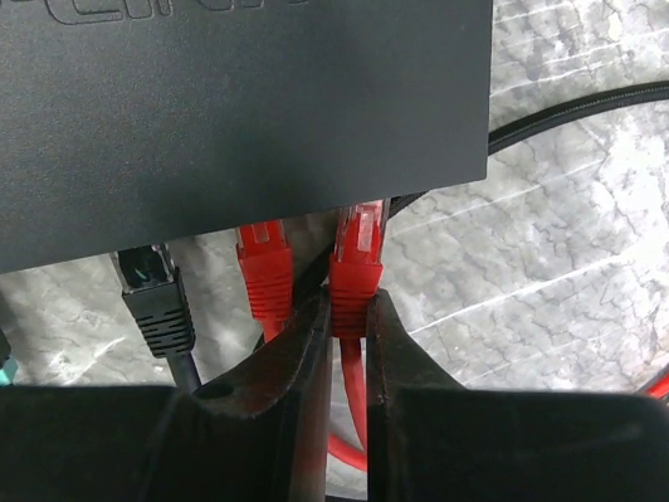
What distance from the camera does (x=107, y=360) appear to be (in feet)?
0.484

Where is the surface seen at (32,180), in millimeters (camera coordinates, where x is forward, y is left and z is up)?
(93, 55, 13)

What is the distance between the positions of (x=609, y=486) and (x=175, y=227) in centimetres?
9.1

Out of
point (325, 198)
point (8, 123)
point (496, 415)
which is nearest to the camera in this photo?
point (496, 415)

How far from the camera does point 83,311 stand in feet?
0.458

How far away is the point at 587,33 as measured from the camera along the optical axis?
0.450ft

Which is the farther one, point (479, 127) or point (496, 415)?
point (479, 127)

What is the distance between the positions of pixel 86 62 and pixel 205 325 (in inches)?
3.33

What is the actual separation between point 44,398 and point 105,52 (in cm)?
6.9

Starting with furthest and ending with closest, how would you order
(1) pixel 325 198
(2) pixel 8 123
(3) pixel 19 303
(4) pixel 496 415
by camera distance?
(3) pixel 19 303 > (1) pixel 325 198 > (2) pixel 8 123 > (4) pixel 496 415

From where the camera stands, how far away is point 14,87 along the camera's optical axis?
85 millimetres

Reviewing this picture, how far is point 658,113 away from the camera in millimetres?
156

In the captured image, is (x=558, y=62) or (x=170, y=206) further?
(x=558, y=62)

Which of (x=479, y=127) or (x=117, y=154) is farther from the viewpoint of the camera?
(x=479, y=127)

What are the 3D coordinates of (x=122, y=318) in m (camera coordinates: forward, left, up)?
(0.143, 0.059, -0.019)

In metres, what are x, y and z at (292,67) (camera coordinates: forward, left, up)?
(0.096, 0.008, 0.036)

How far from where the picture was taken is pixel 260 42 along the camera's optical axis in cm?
9.3

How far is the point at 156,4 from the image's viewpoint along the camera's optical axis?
0.085 meters

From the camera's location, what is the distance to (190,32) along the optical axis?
8.8cm

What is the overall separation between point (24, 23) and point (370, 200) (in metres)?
0.072

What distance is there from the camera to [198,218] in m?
0.104

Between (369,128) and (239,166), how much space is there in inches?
1.13

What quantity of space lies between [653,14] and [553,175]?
55 millimetres
